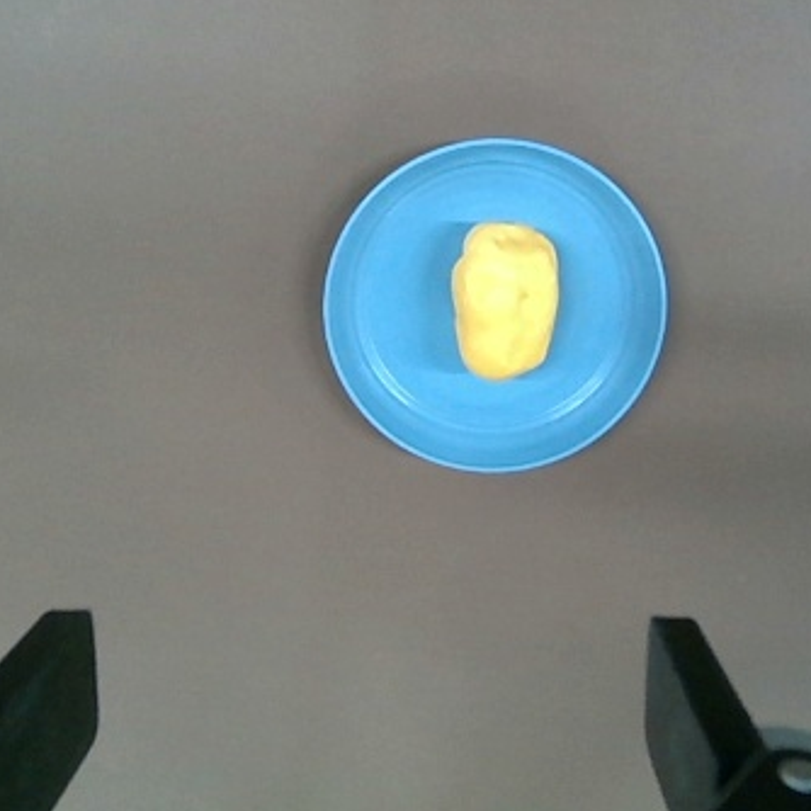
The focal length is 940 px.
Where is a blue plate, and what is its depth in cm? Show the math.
Pixel: (401, 370)
Opposite edges: (374, 425), (614, 185)
Size in the image = sqrt((614 - 374)**2 + (425 - 185)**2) = 339 px
Actual size ~ 19.9 cm
Distance from the camera = focal length * actual size / size in the image = 940 * 19.9 / 339 = 55.2 cm
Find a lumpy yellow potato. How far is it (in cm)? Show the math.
Pixel: (503, 273)
Opposite edges: (505, 224), (505, 377)
Size in the image = 377 - 224 = 153 px
Actual size ~ 8.4 cm
Distance from the camera = focal length * actual size / size in the image = 940 * 8.4 / 153 = 51.6 cm
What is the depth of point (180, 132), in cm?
54.2
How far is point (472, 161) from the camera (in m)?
0.537
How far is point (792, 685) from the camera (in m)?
0.618
